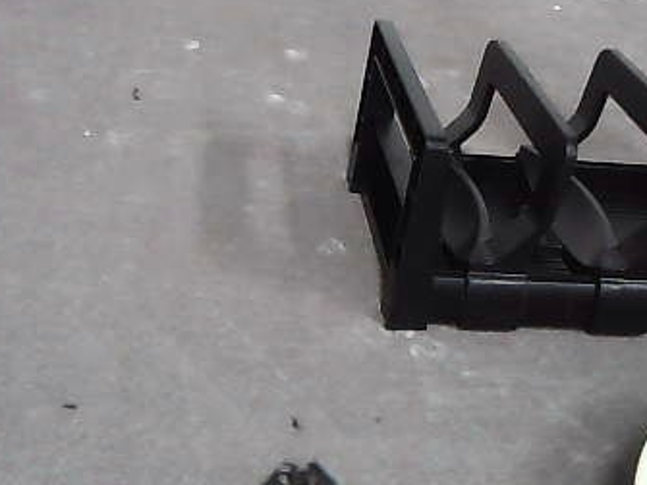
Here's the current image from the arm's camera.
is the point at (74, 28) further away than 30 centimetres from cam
Yes.
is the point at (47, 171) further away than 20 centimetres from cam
Yes.
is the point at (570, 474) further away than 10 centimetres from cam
Yes.
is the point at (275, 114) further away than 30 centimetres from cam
Yes.
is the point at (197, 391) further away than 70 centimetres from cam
No.
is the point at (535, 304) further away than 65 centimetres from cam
No.
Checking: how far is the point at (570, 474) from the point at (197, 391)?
Approx. 12.4 centimetres.
